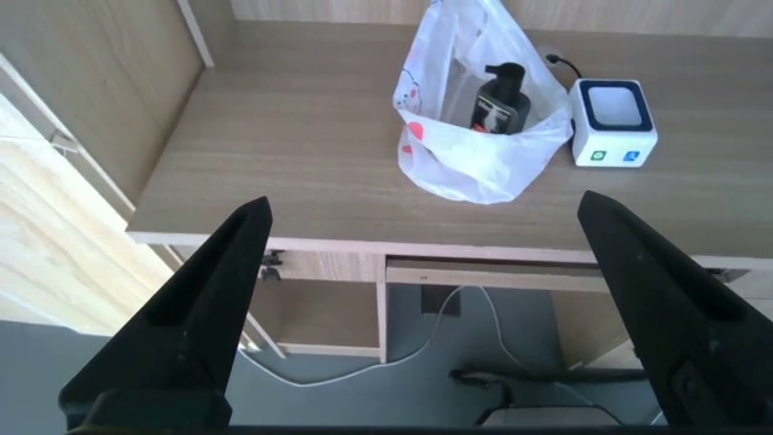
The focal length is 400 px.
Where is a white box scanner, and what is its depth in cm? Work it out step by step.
Location: (616, 133)
Edges: (613, 80), (613, 166)
Size in the image = 166 - 80 = 86 px
Actual size ≈ 11.9 cm
Distance from the camera = focal length × actual size / size in the image = 400 × 11.9 / 86 = 55.3 cm
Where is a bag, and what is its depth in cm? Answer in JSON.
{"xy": [474, 167], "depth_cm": 45.9}
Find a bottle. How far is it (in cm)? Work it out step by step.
Location: (503, 104)
Edges: (479, 93), (529, 103)
Size in the image = √((529 - 479)² + (103 - 93)²) = 51 px
Actual size ≈ 5.9 cm
Distance from the camera = focal length × actual size / size in the image = 400 × 5.9 / 51 = 46.3 cm
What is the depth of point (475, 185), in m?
0.47
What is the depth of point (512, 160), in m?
0.46
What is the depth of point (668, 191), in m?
0.53
